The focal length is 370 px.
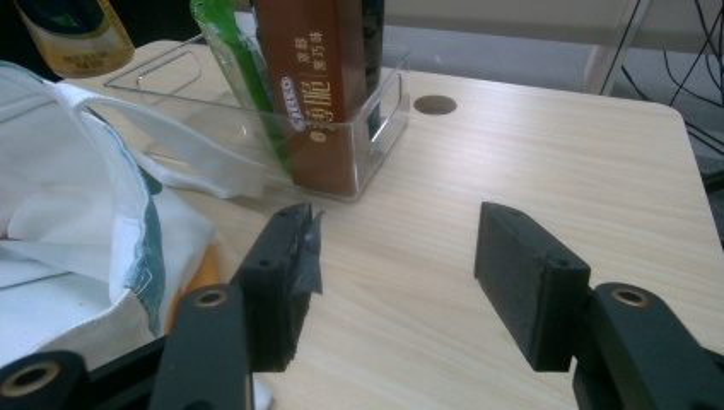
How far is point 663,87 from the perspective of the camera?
1632 millimetres

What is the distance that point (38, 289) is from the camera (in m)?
0.265

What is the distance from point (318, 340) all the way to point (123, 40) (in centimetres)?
26.6

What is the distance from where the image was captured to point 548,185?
0.318 m

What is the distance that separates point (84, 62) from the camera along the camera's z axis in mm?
269

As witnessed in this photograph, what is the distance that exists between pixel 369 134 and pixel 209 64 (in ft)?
0.853

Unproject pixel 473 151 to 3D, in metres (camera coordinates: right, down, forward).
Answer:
(0.109, -0.055, 0.360)

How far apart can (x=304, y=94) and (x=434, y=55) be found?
209.4cm

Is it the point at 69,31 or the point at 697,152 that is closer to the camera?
the point at 69,31

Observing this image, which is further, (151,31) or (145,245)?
(151,31)

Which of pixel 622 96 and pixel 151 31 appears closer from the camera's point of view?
pixel 151 31

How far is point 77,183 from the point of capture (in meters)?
0.309

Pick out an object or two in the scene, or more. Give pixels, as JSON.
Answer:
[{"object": "clear plastic tray", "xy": [376, 106]}]

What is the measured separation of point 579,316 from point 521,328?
0.040 feet

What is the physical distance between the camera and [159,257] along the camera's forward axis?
0.133 m

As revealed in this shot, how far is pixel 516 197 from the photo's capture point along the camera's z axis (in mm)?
309

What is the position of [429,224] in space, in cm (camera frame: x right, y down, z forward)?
(5.4, 1.3, 29.2)

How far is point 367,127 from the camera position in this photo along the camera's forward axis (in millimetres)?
297
